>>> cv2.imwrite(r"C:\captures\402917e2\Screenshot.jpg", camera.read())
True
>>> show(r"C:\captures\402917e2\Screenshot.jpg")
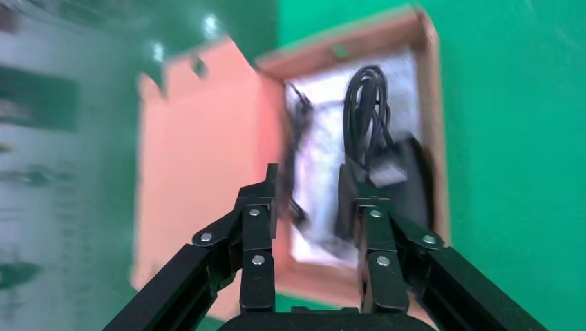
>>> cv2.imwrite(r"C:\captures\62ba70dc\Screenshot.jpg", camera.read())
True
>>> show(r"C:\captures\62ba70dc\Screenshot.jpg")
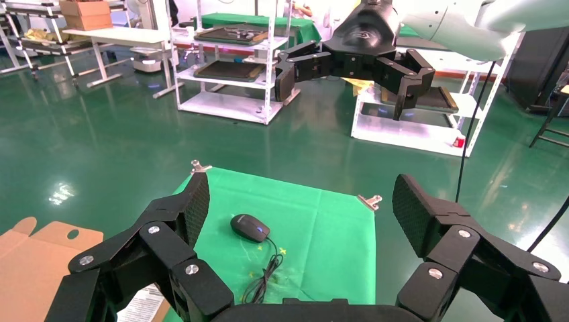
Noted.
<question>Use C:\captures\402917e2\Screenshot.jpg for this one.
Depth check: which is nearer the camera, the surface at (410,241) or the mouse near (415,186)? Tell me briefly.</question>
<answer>Looks like the surface at (410,241).</answer>
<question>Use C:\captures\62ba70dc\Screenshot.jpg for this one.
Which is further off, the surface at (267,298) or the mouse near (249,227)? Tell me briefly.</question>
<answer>The mouse near (249,227) is the farther one.</answer>
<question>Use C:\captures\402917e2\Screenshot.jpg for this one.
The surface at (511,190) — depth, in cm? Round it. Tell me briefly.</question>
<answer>Around 23 cm.</answer>
